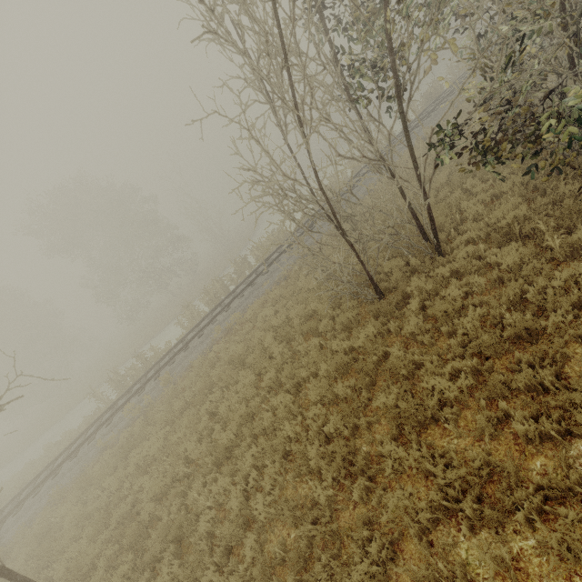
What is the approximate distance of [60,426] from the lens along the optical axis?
84.8 ft

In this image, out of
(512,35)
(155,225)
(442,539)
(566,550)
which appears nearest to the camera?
(566,550)

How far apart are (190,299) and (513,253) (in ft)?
92.7

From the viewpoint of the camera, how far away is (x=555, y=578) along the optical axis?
9.82ft

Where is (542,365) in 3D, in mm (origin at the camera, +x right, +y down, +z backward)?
(3855, 1136, -4461)

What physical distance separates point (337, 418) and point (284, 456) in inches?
61.4

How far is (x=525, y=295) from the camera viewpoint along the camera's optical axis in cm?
556

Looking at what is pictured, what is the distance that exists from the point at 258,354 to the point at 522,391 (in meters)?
7.01

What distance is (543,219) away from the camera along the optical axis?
6004mm

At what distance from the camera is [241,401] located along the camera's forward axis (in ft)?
29.1

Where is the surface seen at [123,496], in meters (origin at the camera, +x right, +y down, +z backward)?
(-5.25, 6.45, -9.11)

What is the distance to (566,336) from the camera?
411 centimetres

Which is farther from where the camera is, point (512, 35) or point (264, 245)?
point (264, 245)

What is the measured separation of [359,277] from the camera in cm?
929

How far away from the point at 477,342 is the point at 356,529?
12.4ft

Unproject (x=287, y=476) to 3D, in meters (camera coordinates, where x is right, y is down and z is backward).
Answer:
(-0.06, 3.69, -5.80)

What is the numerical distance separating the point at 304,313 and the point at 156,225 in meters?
27.3

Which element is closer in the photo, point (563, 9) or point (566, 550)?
point (566, 550)

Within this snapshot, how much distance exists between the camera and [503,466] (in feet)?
12.4

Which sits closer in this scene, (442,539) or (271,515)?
(442,539)

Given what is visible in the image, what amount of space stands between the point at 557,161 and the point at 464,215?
315 cm

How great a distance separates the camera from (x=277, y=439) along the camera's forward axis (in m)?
6.47

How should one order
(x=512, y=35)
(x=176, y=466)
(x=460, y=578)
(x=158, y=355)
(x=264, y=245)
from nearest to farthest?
(x=460, y=578) → (x=512, y=35) → (x=176, y=466) → (x=158, y=355) → (x=264, y=245)
